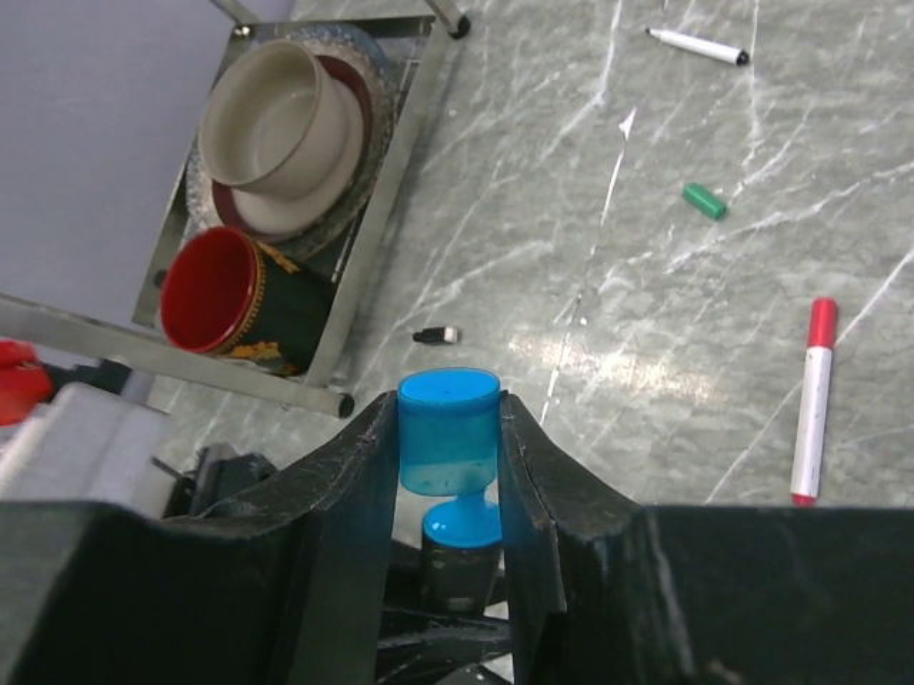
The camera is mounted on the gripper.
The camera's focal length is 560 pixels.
1. Where the red mug near (214, 293) currently is, that's where the red cap near (821, 324) should go; what's the move in the camera's left/right, up/down and forward/back directions? (in centimeters) A rough figure will do.
left by 42 cm, up by 3 cm, forward by 15 cm
2. If the small black cap near (437, 336) were picked up and set down at the red cap near (821, 324), which way would it have moved across the image: left or right?
right
3. To get to the red cap near (821, 324), which way along the depth axis does the blue cap near (449, 421) move, closer to the camera or farther from it?
farther
4. What is the depth of the green cap near (703, 201) relative to the blue cap near (449, 421), as seen from the camera: farther or closer?
farther
5. Compared with the red mug, which side is the green cap near (703, 201) on in the image, left or right?
right
